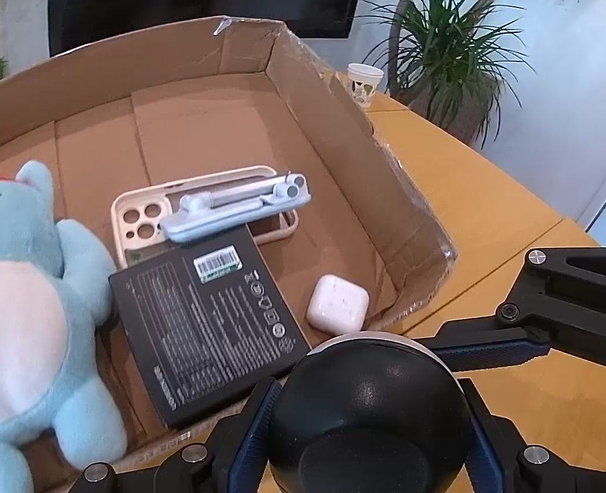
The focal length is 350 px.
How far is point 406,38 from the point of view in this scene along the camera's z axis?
127.7cm

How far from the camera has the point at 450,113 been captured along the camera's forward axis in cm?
125.5

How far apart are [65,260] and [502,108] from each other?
71.30 inches

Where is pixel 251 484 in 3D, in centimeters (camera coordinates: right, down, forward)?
(-1.7, 6.4, 8.1)

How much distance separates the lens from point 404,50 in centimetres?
131.7

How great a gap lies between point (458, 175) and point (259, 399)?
1.679 ft

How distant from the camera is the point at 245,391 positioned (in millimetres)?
186

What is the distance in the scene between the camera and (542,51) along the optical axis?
1.18 m

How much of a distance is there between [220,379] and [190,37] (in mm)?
343

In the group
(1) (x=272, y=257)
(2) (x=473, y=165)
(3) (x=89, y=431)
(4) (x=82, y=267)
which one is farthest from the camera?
(2) (x=473, y=165)

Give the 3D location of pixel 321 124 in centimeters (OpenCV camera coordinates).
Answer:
(1.5, -12.2, 34.1)

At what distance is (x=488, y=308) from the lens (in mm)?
311

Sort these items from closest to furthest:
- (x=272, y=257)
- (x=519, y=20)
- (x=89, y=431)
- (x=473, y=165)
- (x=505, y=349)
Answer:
1. (x=505, y=349)
2. (x=89, y=431)
3. (x=272, y=257)
4. (x=473, y=165)
5. (x=519, y=20)

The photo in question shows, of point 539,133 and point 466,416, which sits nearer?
point 466,416

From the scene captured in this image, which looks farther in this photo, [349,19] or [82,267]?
[349,19]

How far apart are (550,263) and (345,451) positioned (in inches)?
3.82

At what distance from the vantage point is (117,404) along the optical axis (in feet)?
0.64

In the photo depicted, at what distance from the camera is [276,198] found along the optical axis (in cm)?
25.0

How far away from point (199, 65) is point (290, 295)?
29.0 cm

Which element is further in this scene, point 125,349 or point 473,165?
point 473,165

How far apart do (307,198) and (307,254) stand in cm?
5.3

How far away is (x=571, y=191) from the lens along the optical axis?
1.38 m

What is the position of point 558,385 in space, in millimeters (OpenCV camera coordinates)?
(239, 126, 251)
